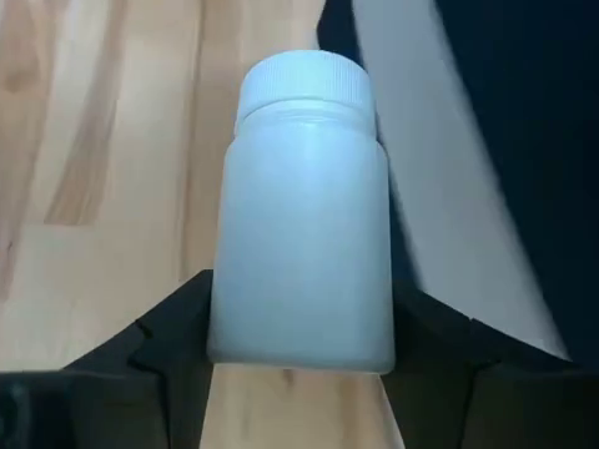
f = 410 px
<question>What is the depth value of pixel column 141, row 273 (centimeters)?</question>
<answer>25.2 cm, roughly.</answer>
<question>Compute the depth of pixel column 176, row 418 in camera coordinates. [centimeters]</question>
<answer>Looks like 6.5 cm.</answer>
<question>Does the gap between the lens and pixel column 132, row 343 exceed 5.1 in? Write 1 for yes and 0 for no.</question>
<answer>0</answer>
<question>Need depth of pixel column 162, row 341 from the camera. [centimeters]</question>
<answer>That's 6.5 cm.</answer>
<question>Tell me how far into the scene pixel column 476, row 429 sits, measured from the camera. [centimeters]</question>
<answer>Roughly 6.3 cm from the viewpoint.</answer>
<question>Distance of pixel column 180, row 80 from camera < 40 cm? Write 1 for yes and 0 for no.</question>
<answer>1</answer>
